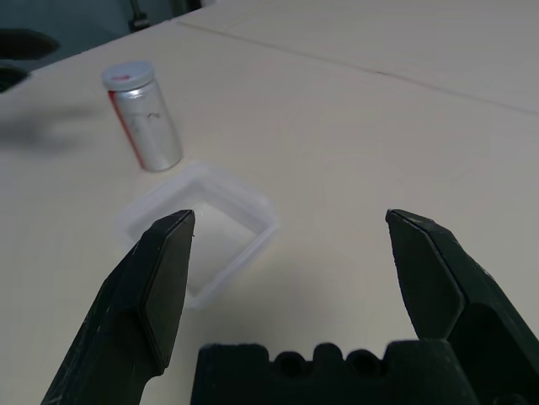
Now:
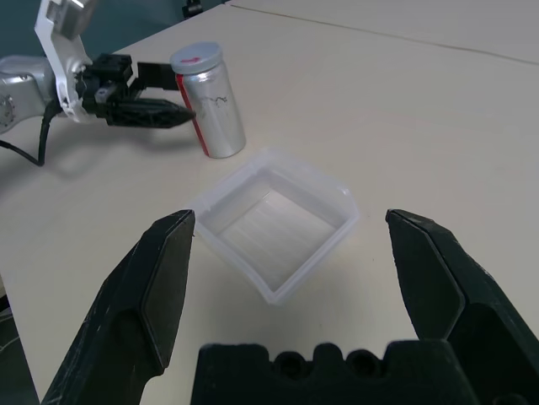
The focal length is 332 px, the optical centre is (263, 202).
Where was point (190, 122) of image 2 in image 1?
[125, 137]
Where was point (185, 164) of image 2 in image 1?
[120, 177]
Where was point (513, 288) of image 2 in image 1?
hidden
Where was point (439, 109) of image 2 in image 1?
[355, 127]
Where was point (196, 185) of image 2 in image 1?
[129, 197]
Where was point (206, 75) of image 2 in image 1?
[138, 92]
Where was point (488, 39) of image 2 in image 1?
[399, 67]
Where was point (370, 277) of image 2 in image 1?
[284, 278]
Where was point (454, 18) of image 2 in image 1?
[374, 48]
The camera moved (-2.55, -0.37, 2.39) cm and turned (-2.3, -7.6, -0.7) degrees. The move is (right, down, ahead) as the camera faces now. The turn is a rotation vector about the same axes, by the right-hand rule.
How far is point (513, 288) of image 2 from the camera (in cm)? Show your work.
Same point in image 1: hidden, so can't triangulate
Depth ≈ 21.0 cm
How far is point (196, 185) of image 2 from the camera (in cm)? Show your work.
Same point in image 1: (129, 197)
Lens distortion: small
Corrected for the turn = (129, 197) rotated by (2.3, 7.6, 0.7) degrees = (178, 183)
Parallax in x = 178 - 196 = -18 px
Pixels from centre = 178 - 263 = -85 px
Depth = (focal length × move right - pixels from centre × move ahead) / parallax = (332 × (-2.55) - (-85) × 2.39) / (-18) = (-846.6 - (-203.15)) / (-18) = -643.45 / (-18) = 35.7 cm
